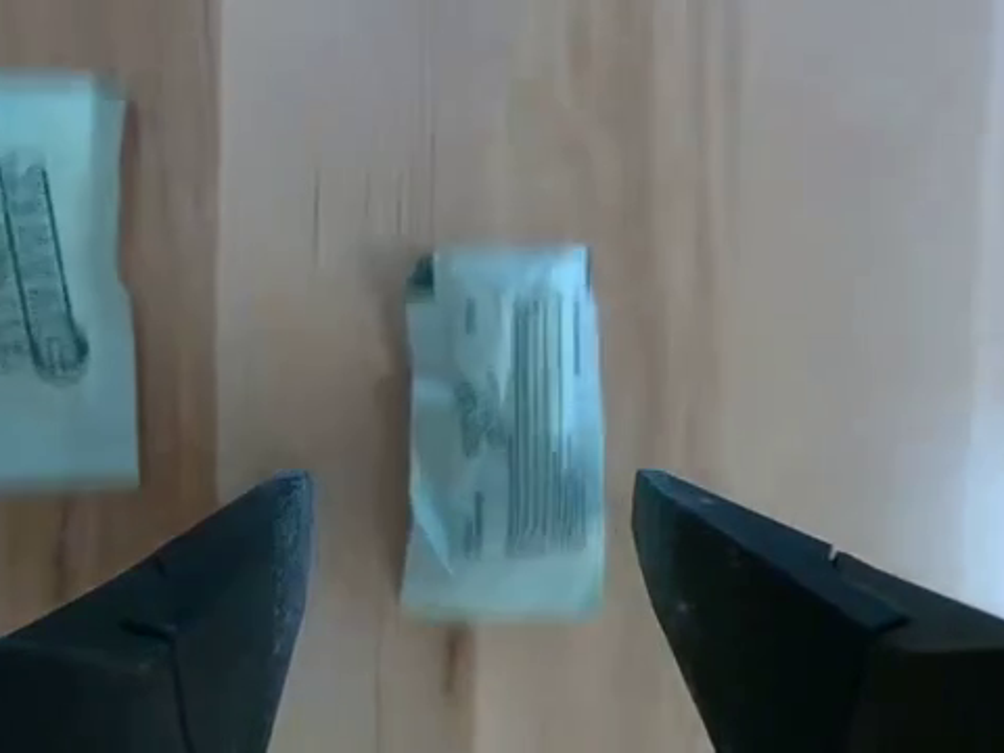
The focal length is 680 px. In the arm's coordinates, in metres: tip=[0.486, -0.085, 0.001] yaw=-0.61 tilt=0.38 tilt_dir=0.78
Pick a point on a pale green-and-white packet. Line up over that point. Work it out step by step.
Pale green-and-white packet: pixel (505, 555)
Going straight down, the gripper lands at: (479, 492)
Gap right in the image: about 0.005 m
Gap up in the image: about -0.010 m
Image right, in the arm's axes = (cos(yaw), sin(yaw)) = (cos(-0.61), sin(-0.61)) = (0.820, -0.573)
Image up, in the arm's axes = (-sin(yaw), cos(yaw)) = (0.573, 0.820)
Move = gap right * image right + gap up * image up = 0.005 * (0.820, -0.573) + (-0.010) * (0.573, 0.820) = (-0.002, -0.011) m
New position = tip + move = (0.486, -0.085) + (-0.002, -0.011) = (0.484, -0.096) m
Length of the move = sqrt((-0.002)^2 + (-0.011)^2) = 0.011 m
Lined up already (within 0.02 m)? 0.011 < 0.02, so yes
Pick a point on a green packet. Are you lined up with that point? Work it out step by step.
Green packet: pixel (13, 352)
Going straight down, the gripper lands at: (479, 492)
Gap right in the image: about -0.071 m
Gap up in the image: about 0.023 m
Image right, in the arm's axes = (cos(yaw), sin(yaw)) = (cos(-0.61), sin(-0.61)) = (0.820, -0.573)
Image up, in the arm's axes = (-sin(yaw), cos(yaw)) = (0.573, 0.820)
Move = gap right * image right + gap up * image up = -0.071 * (0.820, -0.573) + 0.023 * (0.573, 0.820) = (-0.045, 0.060) m
New position = tip + move = (0.486, -0.085) + (-0.045, 0.060) = (0.441, -0.025) m
Length of the move = sqrt((-0.045)^2 + 0.060^2) = 0.075 m
Lined up (within 0.02 m)? 0.075 >= 0.02, so no
